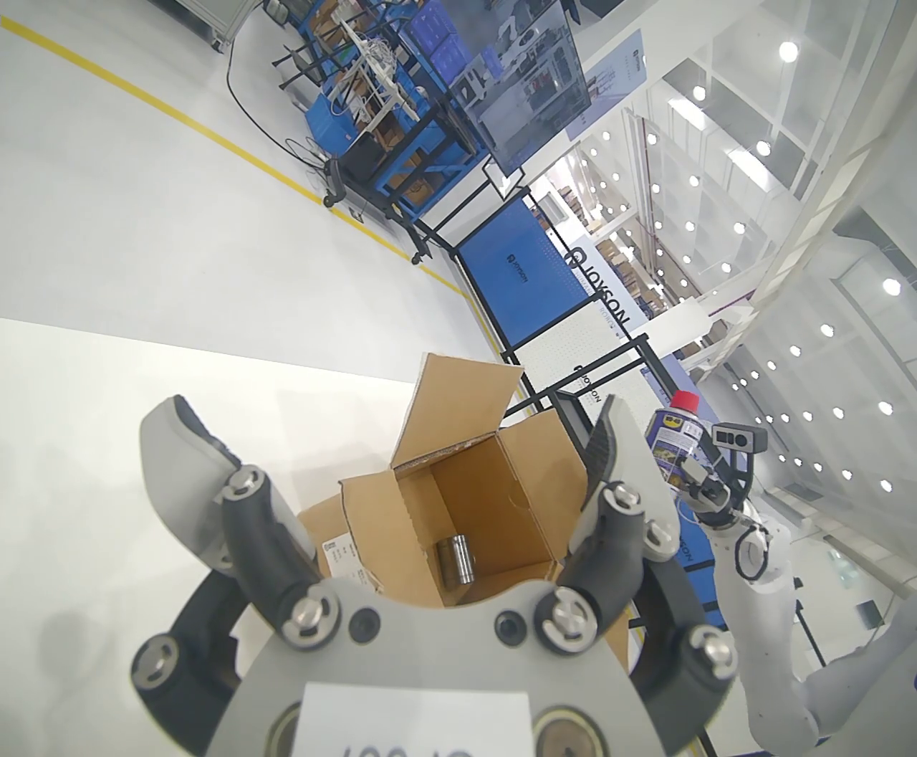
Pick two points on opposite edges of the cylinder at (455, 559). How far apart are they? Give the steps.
Real span ≈ 7.5 cm
Edges: (450, 537), (461, 586)
Apparent span = √((461 − 450)² + (586 − 537)²) = 50 px
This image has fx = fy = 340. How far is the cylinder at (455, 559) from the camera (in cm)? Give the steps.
Distance = focal length × real span ÷ apparent span = 340 × 7.5 ÷ 50 = 51.0 cm
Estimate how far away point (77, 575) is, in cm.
23.4
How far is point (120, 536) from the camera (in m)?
0.268
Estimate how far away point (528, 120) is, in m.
2.568
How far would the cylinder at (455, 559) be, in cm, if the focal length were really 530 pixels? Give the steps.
Distance = focal length × real span ÷ apparent span = 530 × 7.5 ÷ 50 = 79.5 cm
